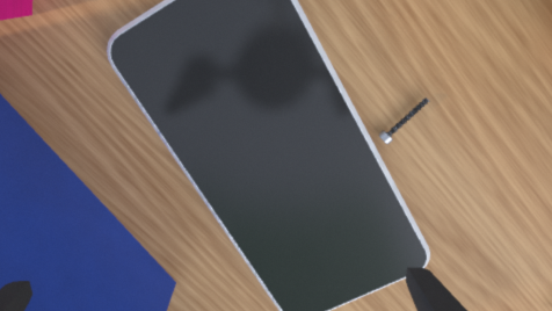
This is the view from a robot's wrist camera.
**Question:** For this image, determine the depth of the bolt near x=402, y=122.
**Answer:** 18.4 centimetres

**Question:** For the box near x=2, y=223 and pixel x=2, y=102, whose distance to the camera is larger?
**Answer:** Pixel x=2, y=102

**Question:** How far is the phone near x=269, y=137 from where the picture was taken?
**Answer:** 18.2 centimetres

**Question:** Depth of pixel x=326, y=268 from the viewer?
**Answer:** 20.5 centimetres

